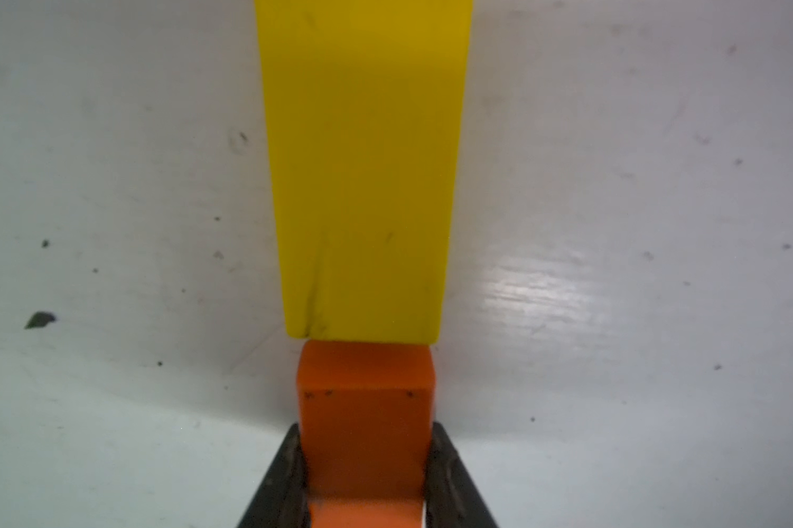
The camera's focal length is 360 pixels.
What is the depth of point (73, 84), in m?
0.067
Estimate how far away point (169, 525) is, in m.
0.121
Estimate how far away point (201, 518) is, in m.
0.119
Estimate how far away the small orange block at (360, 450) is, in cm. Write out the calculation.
Physical span ~ 2.9 cm
Edge pixels: (302, 450), (429, 450)
Span in pixels = 429 - 302 = 127 px
Distance = focal length * physical span / span in pixels = 360 * 2.9 / 127 = 8.2 cm
